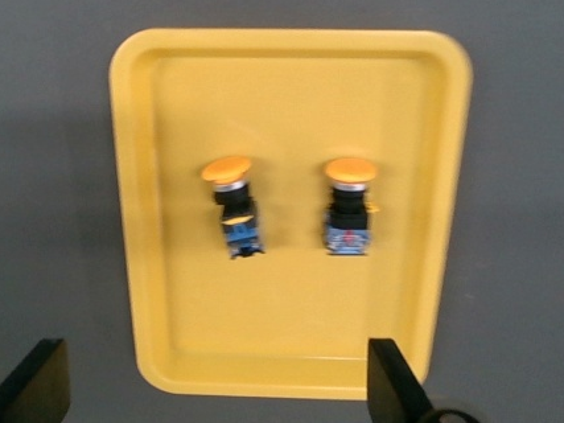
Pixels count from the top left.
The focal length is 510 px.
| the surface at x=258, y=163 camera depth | 431 mm |
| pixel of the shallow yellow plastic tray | x=157, y=241 |
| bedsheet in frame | 0 |
